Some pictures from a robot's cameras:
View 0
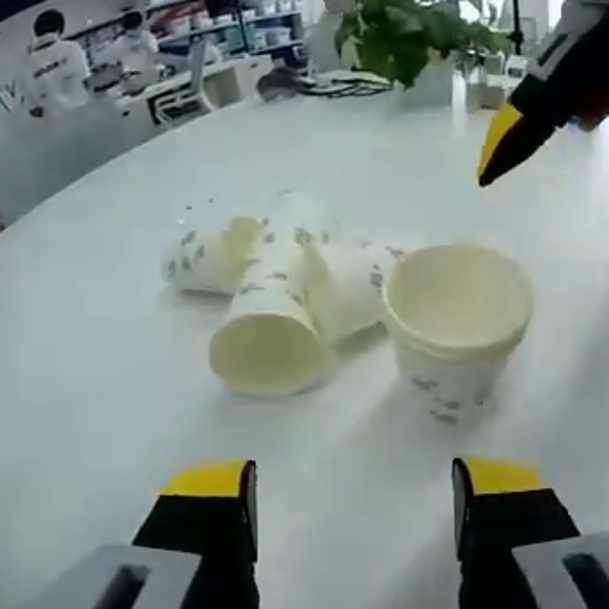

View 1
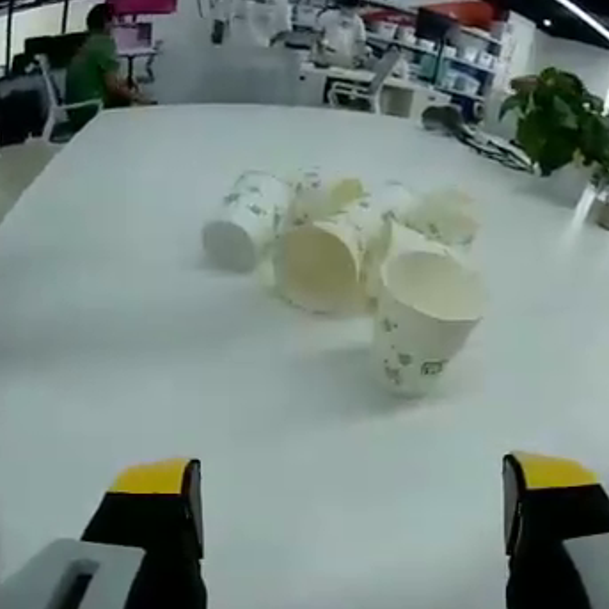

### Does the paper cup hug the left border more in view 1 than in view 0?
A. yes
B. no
B

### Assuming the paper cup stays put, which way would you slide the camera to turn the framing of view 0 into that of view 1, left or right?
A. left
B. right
A

